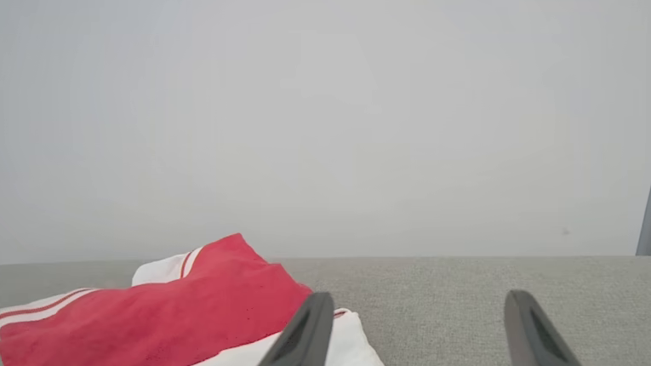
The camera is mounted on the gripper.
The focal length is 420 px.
**Question:** Could you estimate how much farther the point at [641, 278] is from the camera than the garment @ [146, 334]?
A: 0.415 meters
B: 0.060 meters
C: 0.114 meters
D: 0.218 meters
**Answer:** B

**Question:** What is the distance between the camera and the point at [563, 305]?
A: 0.611 meters
B: 0.293 meters
**Answer:** B

**Question:** Find the distance between the point at [56, 144] and the camera.
A: 1.222 meters
B: 2.312 meters
C: 0.646 meters
D: 4.375 meters
**Answer:** C

**Question:** Compare the depth of the point at [608, 115] and the point at [91, 92]. Which is farther?
A: the point at [608, 115]
B: the point at [91, 92]
**Answer:** B

